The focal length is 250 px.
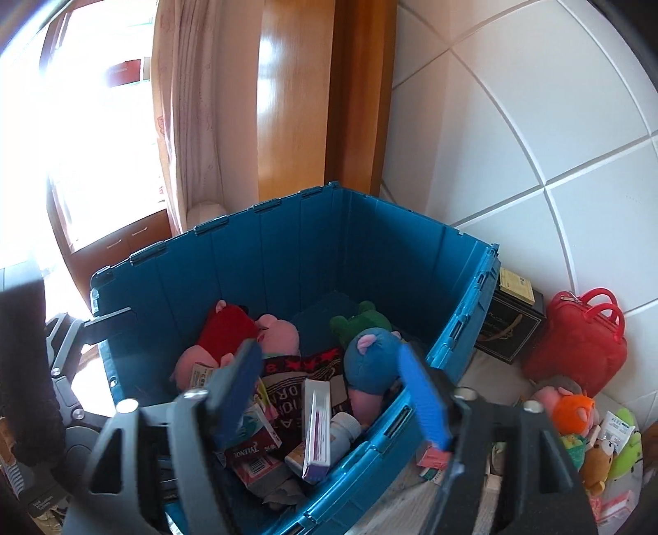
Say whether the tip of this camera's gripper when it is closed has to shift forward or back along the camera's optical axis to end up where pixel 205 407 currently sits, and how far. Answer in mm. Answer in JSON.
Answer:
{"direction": "back", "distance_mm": 60}

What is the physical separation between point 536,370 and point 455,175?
21.27 inches

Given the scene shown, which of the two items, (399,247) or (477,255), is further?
(399,247)

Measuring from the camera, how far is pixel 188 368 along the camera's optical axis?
0.33m

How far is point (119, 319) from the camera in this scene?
14.8cm

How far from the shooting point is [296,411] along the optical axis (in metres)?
0.33

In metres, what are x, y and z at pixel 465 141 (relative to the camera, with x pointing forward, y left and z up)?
(0.491, -0.339, 0.337)

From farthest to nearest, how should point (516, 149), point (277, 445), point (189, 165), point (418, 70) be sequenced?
1. point (189, 165)
2. point (418, 70)
3. point (516, 149)
4. point (277, 445)

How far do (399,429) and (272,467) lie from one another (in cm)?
24.3

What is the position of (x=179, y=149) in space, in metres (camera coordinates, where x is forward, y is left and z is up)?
(0.892, 0.676, 0.583)

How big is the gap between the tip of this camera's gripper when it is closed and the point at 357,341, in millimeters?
247

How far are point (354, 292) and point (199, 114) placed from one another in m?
1.18

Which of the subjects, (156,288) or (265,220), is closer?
(156,288)

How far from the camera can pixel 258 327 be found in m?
0.44

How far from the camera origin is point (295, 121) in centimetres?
60.4

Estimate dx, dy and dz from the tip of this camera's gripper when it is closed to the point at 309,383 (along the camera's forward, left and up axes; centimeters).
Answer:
(22.2, 2.9, -11.9)

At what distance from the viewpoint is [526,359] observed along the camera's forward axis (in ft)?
1.56

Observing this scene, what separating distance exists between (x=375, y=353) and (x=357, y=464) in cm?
22.4

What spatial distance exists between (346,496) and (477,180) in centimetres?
66.4

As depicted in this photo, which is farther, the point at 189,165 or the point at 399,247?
the point at 189,165

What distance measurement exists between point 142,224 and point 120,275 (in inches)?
43.20

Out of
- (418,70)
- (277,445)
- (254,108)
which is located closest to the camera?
(277,445)

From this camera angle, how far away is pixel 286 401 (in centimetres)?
33.9

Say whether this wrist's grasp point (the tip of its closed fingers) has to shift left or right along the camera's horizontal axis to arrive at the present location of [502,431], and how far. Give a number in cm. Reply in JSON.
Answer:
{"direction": "right", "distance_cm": 5.9}

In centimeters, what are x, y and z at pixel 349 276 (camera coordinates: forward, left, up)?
(67.1, -5.7, 0.4)

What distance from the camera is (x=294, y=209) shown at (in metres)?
0.50

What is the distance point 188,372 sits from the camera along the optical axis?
0.33m
